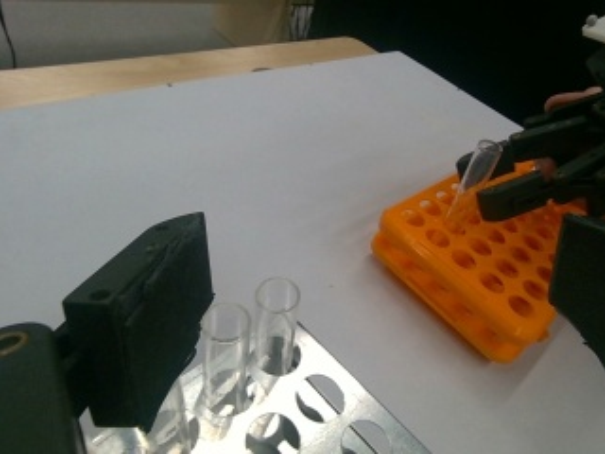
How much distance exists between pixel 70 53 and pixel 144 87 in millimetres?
1580

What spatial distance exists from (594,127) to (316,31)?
1.392 metres

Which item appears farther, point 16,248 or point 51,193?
point 51,193

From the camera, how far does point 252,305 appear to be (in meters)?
0.267

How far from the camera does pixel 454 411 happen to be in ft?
0.783

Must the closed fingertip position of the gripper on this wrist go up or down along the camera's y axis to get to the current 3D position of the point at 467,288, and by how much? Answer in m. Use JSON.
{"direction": "down", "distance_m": 0.036}

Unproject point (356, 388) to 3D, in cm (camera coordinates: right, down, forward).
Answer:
(3.2, 9.5, 23.8)

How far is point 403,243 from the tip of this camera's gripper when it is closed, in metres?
0.168

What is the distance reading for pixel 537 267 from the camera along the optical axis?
0.894ft

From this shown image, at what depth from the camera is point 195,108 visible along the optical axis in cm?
41.7

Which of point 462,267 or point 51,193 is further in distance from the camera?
point 51,193

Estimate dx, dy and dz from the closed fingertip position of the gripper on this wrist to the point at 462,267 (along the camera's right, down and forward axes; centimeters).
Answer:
(8.3, 2.4, 14.5)

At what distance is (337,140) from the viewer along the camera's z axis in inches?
16.83

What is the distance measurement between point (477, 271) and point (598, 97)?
0.143 metres

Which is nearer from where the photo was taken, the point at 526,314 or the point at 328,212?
the point at 526,314

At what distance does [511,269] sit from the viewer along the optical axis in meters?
0.270

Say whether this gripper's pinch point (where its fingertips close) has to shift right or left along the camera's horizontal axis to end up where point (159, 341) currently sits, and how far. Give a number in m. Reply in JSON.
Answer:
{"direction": "left", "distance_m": 0.045}

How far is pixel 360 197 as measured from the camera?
36.7 cm

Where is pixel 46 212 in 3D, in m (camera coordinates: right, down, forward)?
(-0.170, -0.010, 0.289)

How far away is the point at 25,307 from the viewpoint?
239 millimetres

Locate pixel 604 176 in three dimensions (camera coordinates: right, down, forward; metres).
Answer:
(0.166, -0.028, 0.210)

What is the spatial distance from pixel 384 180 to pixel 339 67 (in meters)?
0.246

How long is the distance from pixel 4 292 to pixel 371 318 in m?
0.217

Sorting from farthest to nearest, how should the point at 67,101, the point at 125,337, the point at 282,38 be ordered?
the point at 282,38, the point at 67,101, the point at 125,337

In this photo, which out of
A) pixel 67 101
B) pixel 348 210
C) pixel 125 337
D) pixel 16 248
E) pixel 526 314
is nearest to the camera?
pixel 125 337

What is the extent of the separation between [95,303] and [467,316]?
244 millimetres

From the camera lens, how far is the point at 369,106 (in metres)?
0.497
